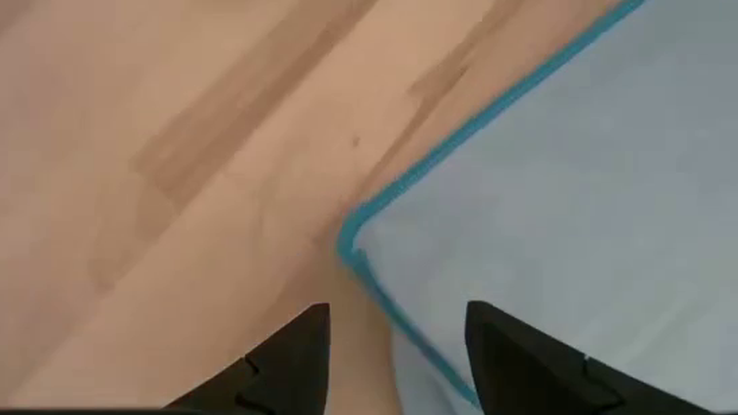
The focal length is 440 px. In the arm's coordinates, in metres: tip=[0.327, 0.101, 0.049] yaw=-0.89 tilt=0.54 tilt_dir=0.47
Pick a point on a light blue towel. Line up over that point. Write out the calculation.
Light blue towel: at (590, 216)
Where the gripper would land: (362, 319)
Offset right in the picture: about 0.098 m
Offset up in the picture: about 0.044 m
Picture right, in the arm's axes = (cos(yaw), sin(yaw)) = (cos(-0.89), sin(-0.89)) = (0.629, -0.777)
Picture up, in the arm's axes = (-sin(yaw), cos(yaw)) = (0.777, 0.629)
Move = offset right * picture right + offset up * picture up = 0.098 * (0.629, -0.777) + 0.044 * (0.777, 0.629) = (0.096, -0.048) m
New position = tip + move = (0.327, 0.101) + (0.096, -0.048) = (0.423, 0.053) m
Distance to move = sqrt(0.096^2 + (-0.048)^2) = 0.107 m
Lined up before moving (within 0.02 m)? 0.107 >= 0.02, so no
